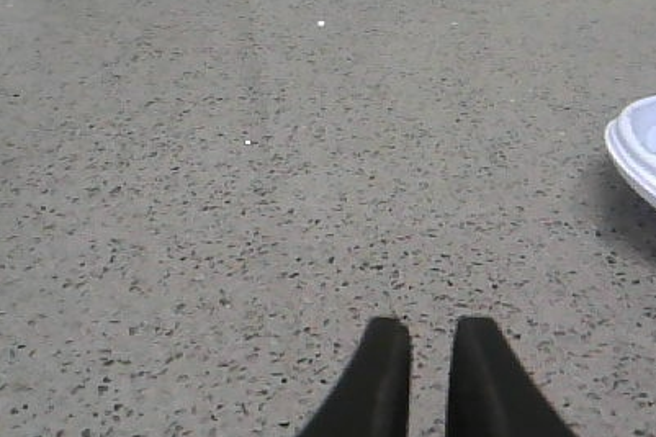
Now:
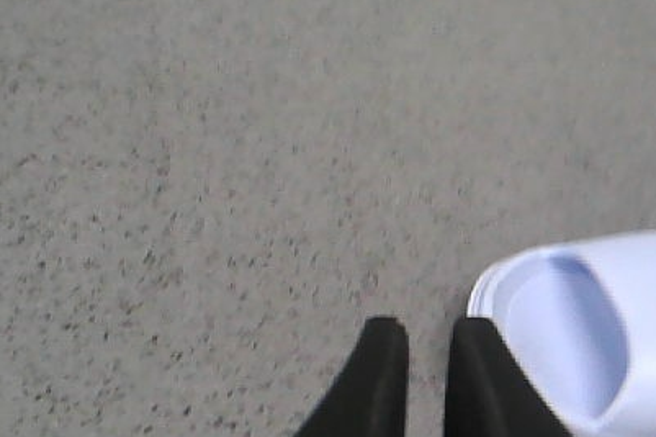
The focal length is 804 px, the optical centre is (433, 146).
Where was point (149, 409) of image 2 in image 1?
[295, 263]
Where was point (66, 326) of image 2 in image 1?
[205, 211]
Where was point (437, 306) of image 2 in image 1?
[572, 170]
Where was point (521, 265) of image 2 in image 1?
[651, 104]
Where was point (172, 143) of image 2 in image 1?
[285, 81]
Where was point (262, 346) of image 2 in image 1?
[399, 211]
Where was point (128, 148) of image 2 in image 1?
[244, 87]
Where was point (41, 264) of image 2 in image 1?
[176, 170]
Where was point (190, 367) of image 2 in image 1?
[330, 231]
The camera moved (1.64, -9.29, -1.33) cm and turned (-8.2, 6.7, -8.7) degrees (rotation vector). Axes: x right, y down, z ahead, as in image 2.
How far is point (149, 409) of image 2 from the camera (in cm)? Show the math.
In image 1: (295, 263)
Lens distortion: small
With the camera's turn undone = (295, 263) rotated by (8.2, -6.7, 8.7) degrees = (190, 119)
Shift in y = 119 − 409 = -290 px
Pixels from centre = 119 − 146 = -27 px
Depth = (focal length × move down − pixels from centre × move ahead) / shift = (804 × (-9.29) − (-27) × (-1.33)) / (-290) = (-7469.16 − 35.91) / (-290) = -7505.07 / (-290) = 25.9 cm
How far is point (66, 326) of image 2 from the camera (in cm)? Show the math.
In image 1: (205, 211)
Lens distortion: small
With the camera's turn undone = (205, 211) rotated by (8.2, -6.7, 8.7) degrees = (100, 52)
Shift in y = 52 − 326 = -274 px
Pixels from centre = 52 − 146 = -94 px
Depth = (focal length × move down − pixels from centre × move ahead) / shift = (804 × (-9.29) − (-94) × (-1.33)) / (-274) = (-7469.16 − 125.02) / (-274) = -7594.18 / (-274) = 27.7 cm
